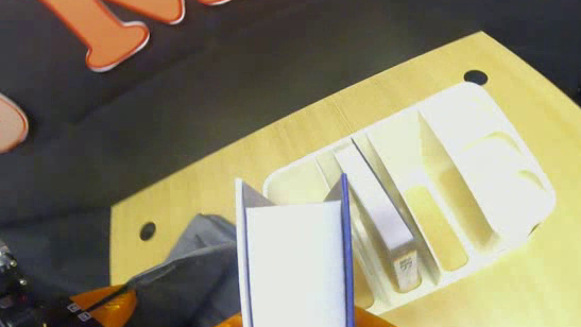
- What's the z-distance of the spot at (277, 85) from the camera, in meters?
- 0.661 meters
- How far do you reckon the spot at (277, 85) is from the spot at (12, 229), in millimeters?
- 762 millimeters
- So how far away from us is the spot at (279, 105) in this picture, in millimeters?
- 722 millimeters
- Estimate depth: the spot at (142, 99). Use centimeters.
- 56.5 centimeters
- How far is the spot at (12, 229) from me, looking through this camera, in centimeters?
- 62.2 centimeters
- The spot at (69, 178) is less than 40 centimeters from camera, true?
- no
